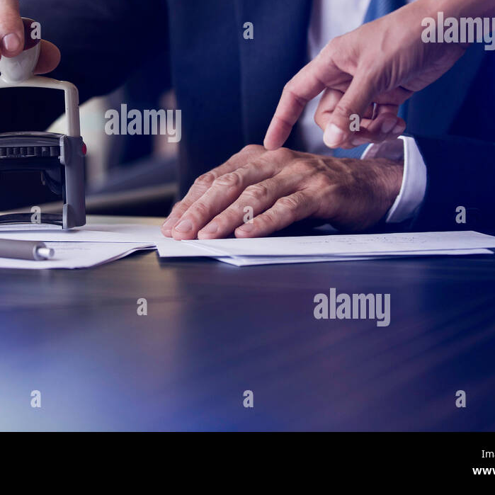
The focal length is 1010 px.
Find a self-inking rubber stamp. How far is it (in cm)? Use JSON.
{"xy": [23, 154], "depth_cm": 72.7}
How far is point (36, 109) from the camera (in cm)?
100.5
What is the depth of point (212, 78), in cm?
117.5
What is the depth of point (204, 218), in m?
0.723
